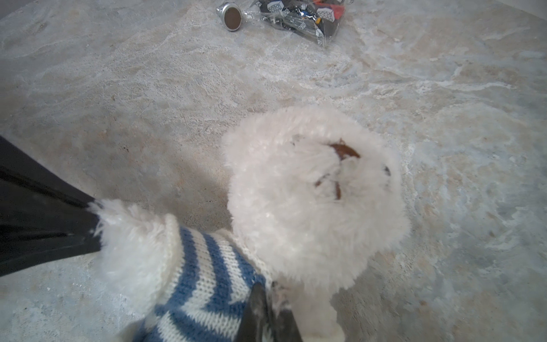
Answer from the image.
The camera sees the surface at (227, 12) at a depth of 26.2 cm.
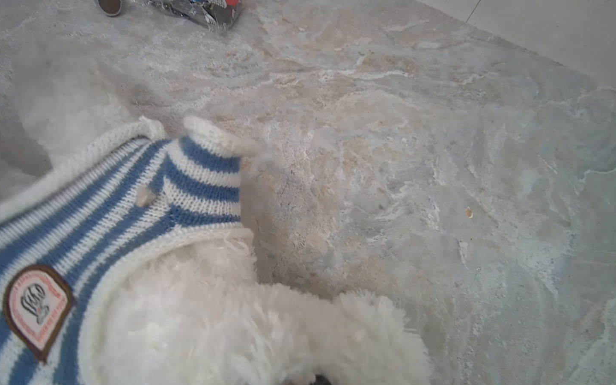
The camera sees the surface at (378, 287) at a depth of 24.4 cm.
